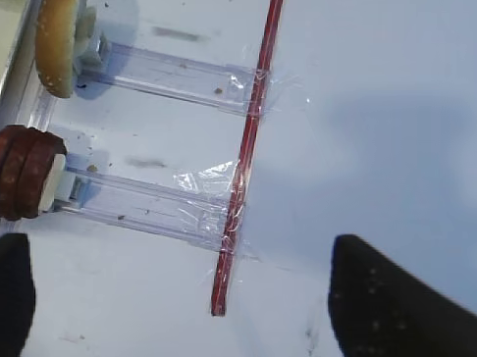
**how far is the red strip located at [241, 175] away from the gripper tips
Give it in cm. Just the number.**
26

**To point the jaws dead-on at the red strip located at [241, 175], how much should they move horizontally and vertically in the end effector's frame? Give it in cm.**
5 to the right / 9 down

